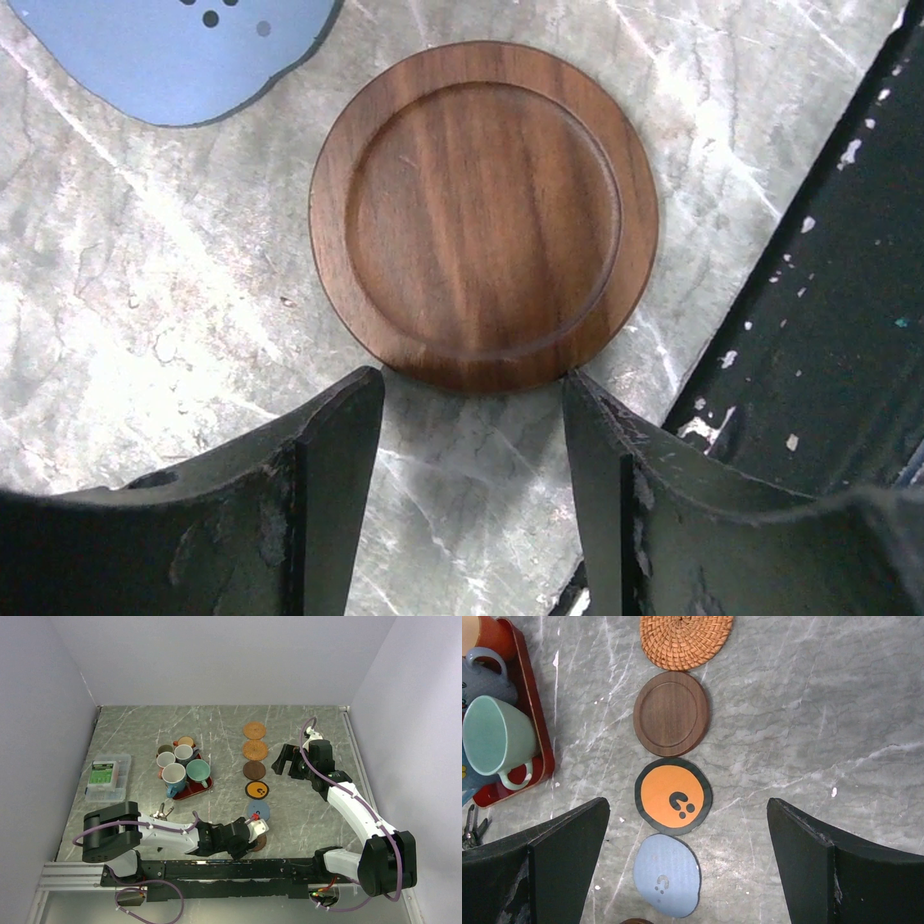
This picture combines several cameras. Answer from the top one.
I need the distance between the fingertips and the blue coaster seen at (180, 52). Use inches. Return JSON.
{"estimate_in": 4.5}

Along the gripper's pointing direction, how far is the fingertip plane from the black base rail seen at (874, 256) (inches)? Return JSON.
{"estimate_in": 0.9}

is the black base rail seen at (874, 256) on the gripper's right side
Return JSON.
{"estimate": true}

